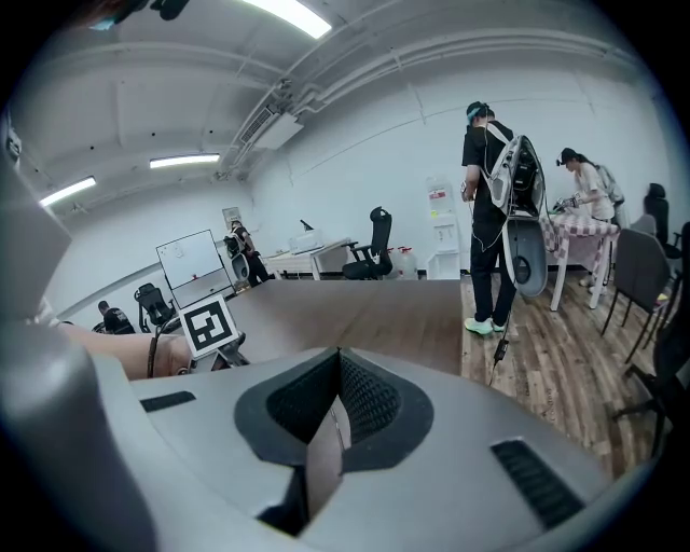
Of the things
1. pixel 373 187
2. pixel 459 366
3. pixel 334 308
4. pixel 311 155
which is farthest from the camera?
pixel 311 155

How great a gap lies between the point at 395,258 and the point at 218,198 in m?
4.098

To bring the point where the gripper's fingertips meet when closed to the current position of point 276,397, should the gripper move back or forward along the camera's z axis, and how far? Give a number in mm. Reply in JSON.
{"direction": "back", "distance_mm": 41}

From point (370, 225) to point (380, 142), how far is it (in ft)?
3.847

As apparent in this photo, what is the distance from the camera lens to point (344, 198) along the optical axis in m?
2.421

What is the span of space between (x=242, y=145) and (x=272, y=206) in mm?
1459

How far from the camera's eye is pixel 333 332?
16.56 inches

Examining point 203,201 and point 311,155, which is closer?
point 311,155

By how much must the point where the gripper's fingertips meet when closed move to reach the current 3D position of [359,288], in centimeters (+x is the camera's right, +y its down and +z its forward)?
(8.1, 2.0, 52.7)

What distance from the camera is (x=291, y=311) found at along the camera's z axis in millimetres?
605

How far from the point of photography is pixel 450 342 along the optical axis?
275 millimetres

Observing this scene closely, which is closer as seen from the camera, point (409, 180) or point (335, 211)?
point (409, 180)

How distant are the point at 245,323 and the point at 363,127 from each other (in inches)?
104.36

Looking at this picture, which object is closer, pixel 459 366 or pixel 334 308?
pixel 459 366

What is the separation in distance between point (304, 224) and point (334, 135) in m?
1.550

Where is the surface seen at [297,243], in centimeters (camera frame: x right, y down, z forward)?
(-57.4, -35.0, 208.6)

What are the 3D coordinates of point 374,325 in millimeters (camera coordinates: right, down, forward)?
(87, 143, 404)

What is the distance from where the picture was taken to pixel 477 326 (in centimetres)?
105.2

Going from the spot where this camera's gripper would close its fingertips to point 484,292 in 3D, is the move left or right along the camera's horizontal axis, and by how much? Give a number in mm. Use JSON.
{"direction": "right", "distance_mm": 1023}

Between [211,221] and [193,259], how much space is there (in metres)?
1.065

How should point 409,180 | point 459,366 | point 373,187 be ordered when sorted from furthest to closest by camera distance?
point 373,187
point 409,180
point 459,366

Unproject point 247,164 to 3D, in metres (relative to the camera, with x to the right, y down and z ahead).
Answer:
(-2.247, -2.541, 3.214)

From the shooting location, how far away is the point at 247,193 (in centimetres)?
373.8

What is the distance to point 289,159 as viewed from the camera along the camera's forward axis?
8.972ft

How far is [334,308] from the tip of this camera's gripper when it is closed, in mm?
440

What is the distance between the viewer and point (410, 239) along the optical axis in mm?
2064

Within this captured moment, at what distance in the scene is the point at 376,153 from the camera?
1911mm
